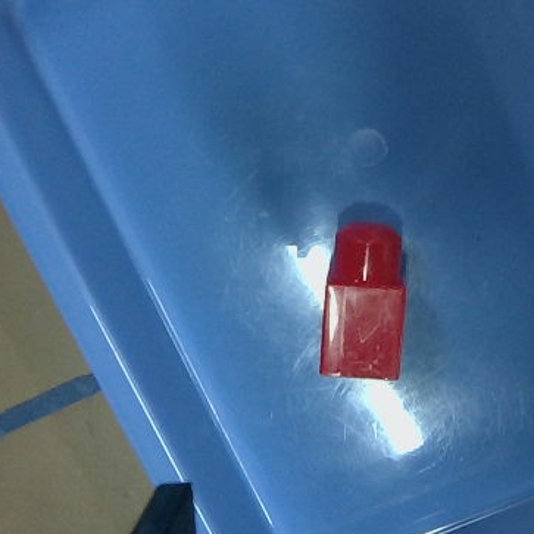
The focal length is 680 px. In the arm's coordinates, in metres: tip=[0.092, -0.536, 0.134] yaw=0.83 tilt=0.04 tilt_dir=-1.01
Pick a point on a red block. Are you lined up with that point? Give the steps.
Red block: pixel (364, 309)
Going straight down, the gripper lands at: (384, 362)
Gap right in the image ≈ -0.008 m
Gap up in the image ≈ 0.020 m
Image right, in the arm's axes = (cos(yaw), sin(yaw)) = (cos(0.83), sin(0.83)) = (0.675, 0.738)
Image up, in the arm's axes = (-sin(yaw), cos(yaw)) = (-0.738, 0.675)
Move = gap right × image right + gap up × image up = -0.008 × (0.675, 0.738) + 0.020 × (-0.738, 0.675) = (-0.020, 0.008) m
New position = tip + move = (0.092, -0.536) + (-0.020, 0.008) = (0.072, -0.528) m
Length of the move = √((-0.020)² + 0.008²) = 0.022 m
Lined up (within 0.02 m)? 0.022 ≥ 0.02, so no
